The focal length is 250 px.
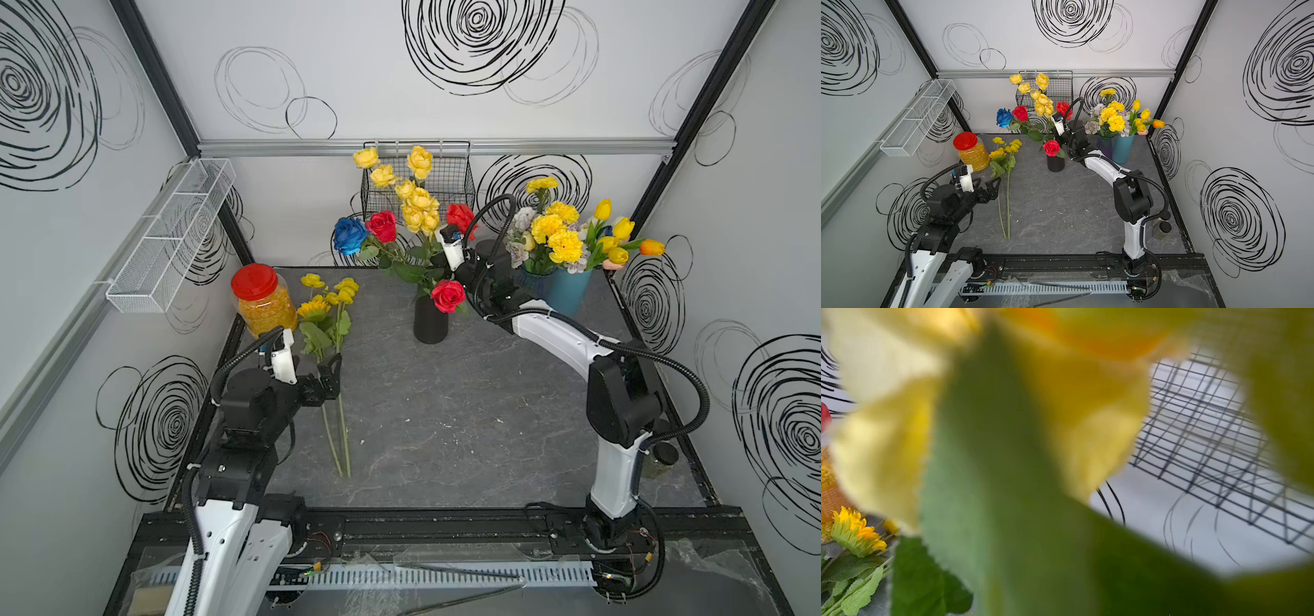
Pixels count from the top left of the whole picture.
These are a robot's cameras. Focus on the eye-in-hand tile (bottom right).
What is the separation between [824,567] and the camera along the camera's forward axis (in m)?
0.301

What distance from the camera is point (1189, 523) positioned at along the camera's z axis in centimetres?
35.1

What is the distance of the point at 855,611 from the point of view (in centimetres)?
27.5

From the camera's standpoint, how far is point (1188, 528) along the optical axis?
0.354 metres

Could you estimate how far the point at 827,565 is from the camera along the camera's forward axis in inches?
11.72

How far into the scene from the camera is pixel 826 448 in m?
0.313

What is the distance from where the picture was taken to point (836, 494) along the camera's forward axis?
33.5 cm

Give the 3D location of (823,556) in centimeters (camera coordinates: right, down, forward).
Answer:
(-36.6, 13.2, 31.2)

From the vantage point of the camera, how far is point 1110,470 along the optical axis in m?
0.070

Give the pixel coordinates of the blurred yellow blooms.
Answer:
(938, 370)
